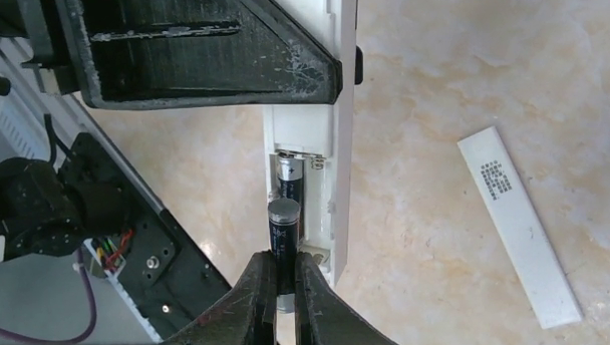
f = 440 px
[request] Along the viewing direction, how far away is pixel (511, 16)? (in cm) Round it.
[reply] 32
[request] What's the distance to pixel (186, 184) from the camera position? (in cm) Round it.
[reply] 46
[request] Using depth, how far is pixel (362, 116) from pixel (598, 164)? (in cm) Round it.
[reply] 17
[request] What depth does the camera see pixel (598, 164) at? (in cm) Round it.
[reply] 30
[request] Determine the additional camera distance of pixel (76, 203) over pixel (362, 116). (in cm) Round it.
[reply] 6
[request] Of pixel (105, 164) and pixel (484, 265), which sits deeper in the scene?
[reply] pixel (105, 164)
